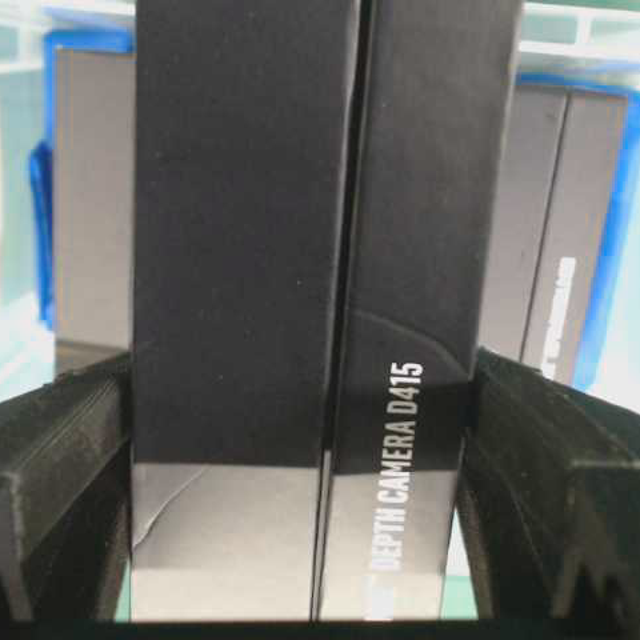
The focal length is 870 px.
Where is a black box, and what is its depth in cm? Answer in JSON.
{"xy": [439, 66], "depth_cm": 10.7}
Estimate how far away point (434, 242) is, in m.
0.114
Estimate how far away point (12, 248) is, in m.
0.396
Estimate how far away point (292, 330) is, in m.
0.118
